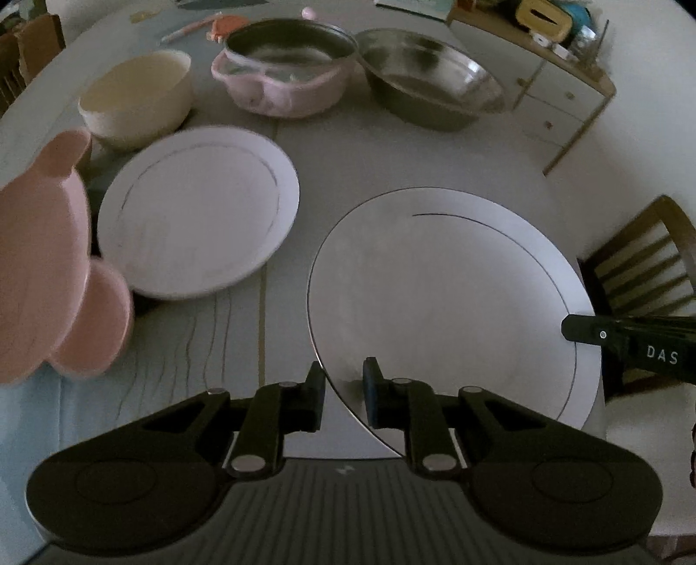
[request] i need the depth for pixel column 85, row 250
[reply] ~0.16 m
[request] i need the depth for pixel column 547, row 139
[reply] ~0.85 m
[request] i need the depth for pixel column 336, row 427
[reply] ~0.19 m
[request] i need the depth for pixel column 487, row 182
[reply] ~0.30 m
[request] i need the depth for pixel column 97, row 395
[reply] ~0.16 m
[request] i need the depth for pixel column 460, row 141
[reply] ~0.32 m
